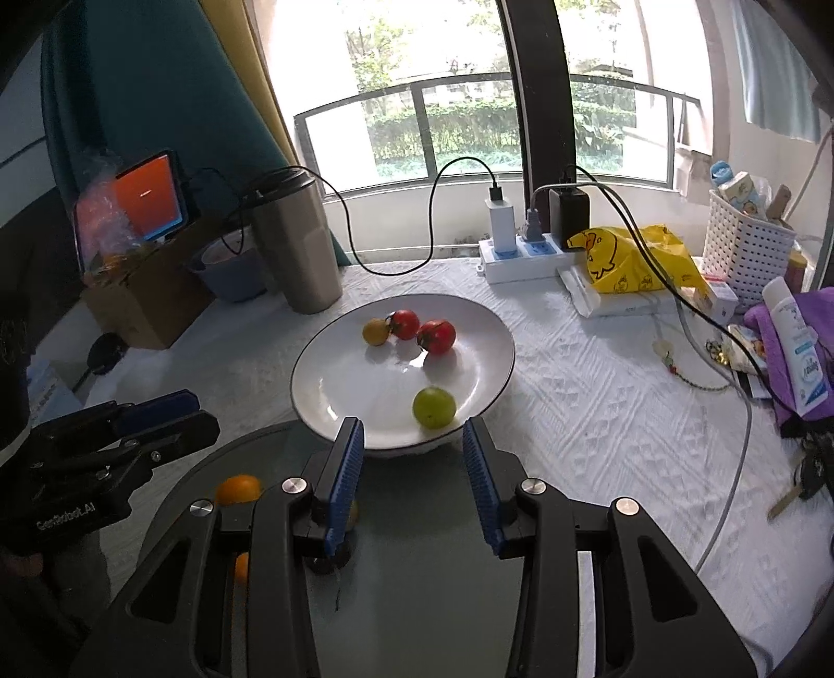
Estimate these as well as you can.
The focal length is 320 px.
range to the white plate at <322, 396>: 25.4 cm
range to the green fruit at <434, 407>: 20.1 cm
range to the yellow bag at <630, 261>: 23.8 cm
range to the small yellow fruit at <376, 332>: 29.3 cm
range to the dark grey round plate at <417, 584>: 13.9 cm
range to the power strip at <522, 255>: 34.2 cm
